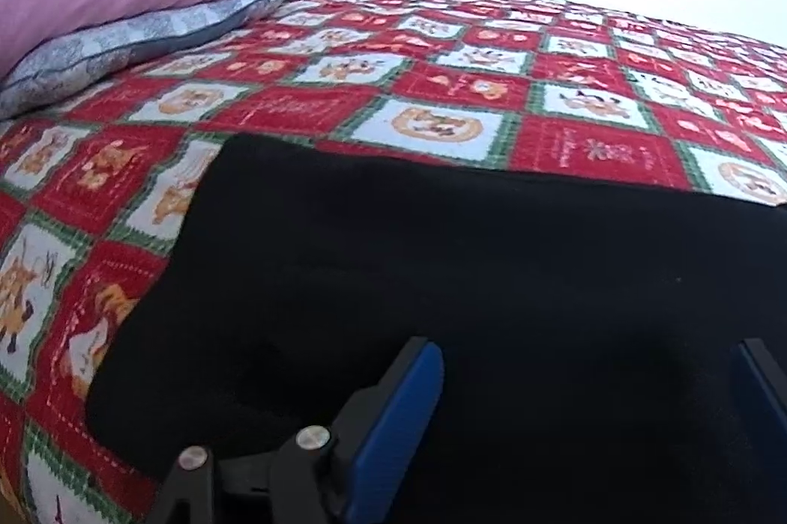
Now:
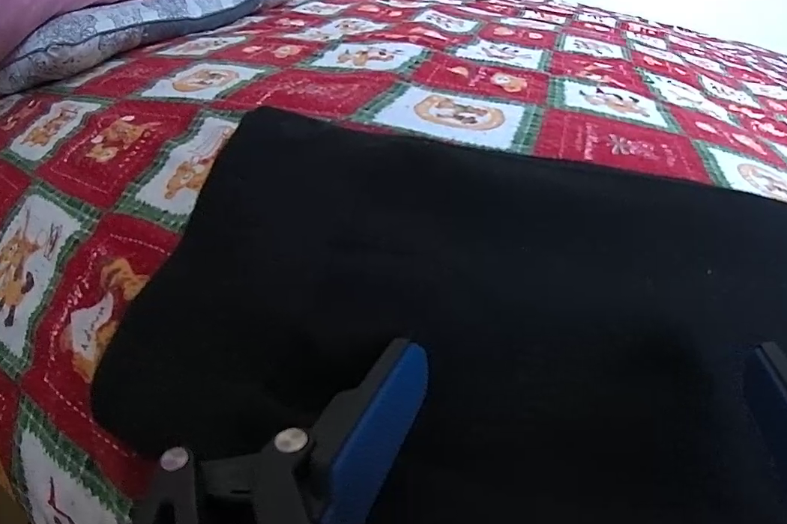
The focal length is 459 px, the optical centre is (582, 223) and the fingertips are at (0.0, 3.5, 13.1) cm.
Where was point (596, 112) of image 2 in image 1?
[575, 116]
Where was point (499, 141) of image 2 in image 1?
[475, 152]
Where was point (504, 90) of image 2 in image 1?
[484, 97]
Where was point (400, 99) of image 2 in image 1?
[379, 113]
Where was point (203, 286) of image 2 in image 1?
[188, 314]
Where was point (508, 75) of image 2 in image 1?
[489, 81]
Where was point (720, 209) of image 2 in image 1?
[697, 213]
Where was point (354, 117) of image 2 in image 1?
[332, 135]
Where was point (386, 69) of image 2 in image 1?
[366, 83]
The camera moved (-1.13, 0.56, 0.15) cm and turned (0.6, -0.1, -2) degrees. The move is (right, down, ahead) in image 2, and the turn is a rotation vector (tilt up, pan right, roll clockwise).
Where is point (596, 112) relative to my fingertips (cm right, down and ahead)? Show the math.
Match in image 1: (575, 116)
Lens distortion: small
With the camera's turn undone = (575, 116) rotated by (-0.6, 0.1, 2) degrees = (579, 121)
Disparity in x = 579 - 596 = -17 px
Pixels from centre = 579 - 582 = -3 px
Depth = (focal length * move right - pixels from centre * move ahead) / disparity = (459 * (-1.13) - (-3) * 0.15) / (-17) = (-518.67 - (-0.45)) / (-17) = -518.22 / (-17) = 30.5 cm
Right of the camera ≈ 1.0 cm
Down from the camera ≈ -7.6 cm
Offset = (right, down, depth) - fingertips = (1.0, -7.6, 30.5) - (0.0, 3.5, 13.1) = (1.0, -11.1, 17.4) cm
Between the fingers? no
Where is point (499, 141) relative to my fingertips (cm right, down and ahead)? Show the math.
Match in image 1: (475, 152)
Lens distortion: small
With the camera's turn undone = (475, 152) rotated by (-0.6, 0.1, 2) degrees = (478, 153)
Disparity in x = 478 - 499 = -21 px
Pixels from centre = 478 - 582 = -104 px
Depth = (focal length * move right - pixels from centre * move ahead) / disparity = (459 * (-1.13) - (-104) * 0.15) / (-21) = (-518.67 - (-15.6)) / (-21) = -503.07 / (-21) = 24.0 cm
Right of the camera = (x - centre x) * depth / focal length = (499 - 582) * 24.0 / 459 = -4.3 cm
Down from the camera = (y - centre y) * depth / focal length = (141 - 223) * 24.0 / 459 = -4.3 cm
Offset = (right, down, depth) - fingertips = (-4.3, -4.3, 24.0) - (0.0, 3.5, 13.1) = (-4.3, -7.8, 10.9) cm
Between the fingers? no
